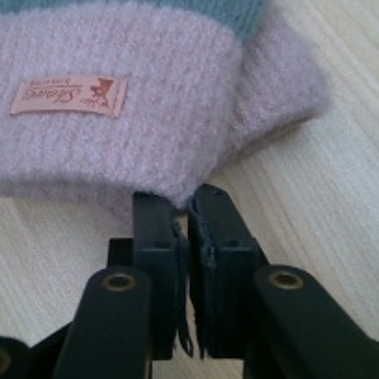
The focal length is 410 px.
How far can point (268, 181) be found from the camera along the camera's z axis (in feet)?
0.443

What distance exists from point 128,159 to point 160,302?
0.043m

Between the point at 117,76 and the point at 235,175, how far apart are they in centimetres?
5.0

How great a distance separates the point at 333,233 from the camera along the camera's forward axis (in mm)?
134

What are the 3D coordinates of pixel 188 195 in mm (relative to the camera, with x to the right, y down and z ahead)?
(-1, 1, 94)

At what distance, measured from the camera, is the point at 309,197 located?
13.5 cm

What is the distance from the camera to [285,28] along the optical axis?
0.138 meters

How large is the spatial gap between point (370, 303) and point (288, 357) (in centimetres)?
8.6

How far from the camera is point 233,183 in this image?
0.134 meters

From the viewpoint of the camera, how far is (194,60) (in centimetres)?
11.3

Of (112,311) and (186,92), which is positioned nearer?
(112,311)

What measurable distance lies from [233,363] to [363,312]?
0.043 m

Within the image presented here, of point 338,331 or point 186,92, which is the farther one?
point 186,92

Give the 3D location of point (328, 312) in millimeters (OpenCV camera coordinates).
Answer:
(21, 19, 64)

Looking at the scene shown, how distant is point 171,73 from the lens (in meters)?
0.111

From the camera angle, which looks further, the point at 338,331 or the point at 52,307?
the point at 52,307

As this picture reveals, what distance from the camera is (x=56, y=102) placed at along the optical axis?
10.6 cm
